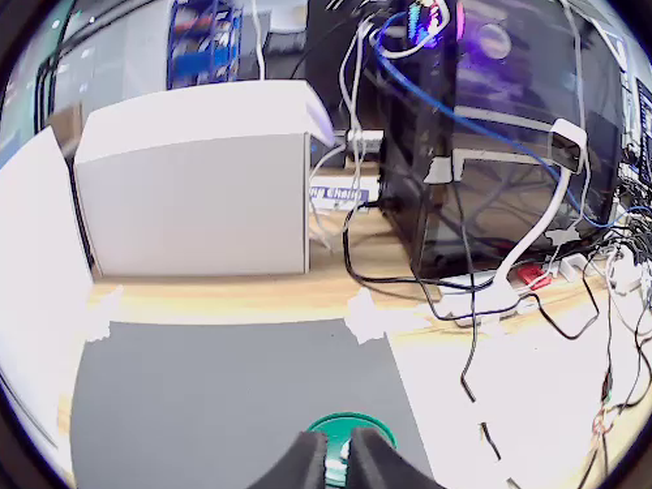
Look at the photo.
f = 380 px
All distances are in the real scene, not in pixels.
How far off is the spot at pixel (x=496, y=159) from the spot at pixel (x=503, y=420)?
roughly 12.4 in
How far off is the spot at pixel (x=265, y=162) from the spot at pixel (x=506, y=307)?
roughly 13.6 in
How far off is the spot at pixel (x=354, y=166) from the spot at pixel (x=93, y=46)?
roughly 141.7 in
